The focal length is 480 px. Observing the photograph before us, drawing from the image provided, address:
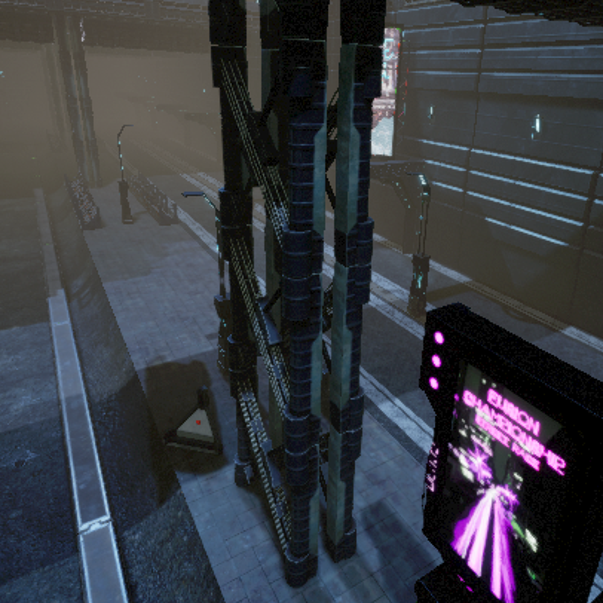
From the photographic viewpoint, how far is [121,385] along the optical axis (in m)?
16.0

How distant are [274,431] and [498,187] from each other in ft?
46.1

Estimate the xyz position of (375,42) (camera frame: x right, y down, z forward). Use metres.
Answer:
(0.93, -3.28, 5.61)

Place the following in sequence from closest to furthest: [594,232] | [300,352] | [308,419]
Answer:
[300,352] < [308,419] < [594,232]

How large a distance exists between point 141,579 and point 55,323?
11.3 meters

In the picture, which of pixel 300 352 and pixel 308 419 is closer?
pixel 300 352

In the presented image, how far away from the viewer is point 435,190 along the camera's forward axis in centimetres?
2226

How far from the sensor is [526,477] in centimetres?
488

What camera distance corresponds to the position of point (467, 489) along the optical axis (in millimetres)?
5790

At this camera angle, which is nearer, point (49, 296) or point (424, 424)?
point (424, 424)

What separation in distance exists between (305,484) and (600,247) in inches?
536

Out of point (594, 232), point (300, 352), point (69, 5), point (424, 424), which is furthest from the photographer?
point (69, 5)

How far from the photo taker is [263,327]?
8.11m

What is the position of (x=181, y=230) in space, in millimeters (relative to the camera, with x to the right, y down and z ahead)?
(-6735, -4225, 28075)

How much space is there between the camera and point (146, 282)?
21.5 m

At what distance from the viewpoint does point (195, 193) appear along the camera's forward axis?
12561 mm

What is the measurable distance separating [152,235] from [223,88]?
825 inches

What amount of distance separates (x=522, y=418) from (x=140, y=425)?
11.6m

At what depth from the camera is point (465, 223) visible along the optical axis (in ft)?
68.9

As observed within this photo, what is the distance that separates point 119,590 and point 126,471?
362 cm

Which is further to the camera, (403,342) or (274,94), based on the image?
(403,342)

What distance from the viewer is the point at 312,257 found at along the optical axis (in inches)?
258

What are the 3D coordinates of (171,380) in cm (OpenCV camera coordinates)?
(-374, 224, 1499)
